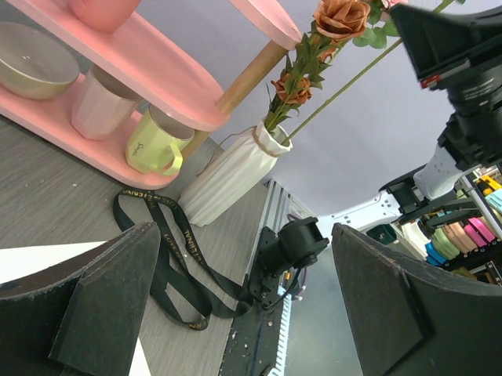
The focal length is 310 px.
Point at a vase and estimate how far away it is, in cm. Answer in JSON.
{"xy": [249, 158], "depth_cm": 49.0}
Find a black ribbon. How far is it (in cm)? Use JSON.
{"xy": [194, 291], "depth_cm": 50.0}
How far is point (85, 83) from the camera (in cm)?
43.6
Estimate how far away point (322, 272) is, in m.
0.816
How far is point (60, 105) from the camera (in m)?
0.497
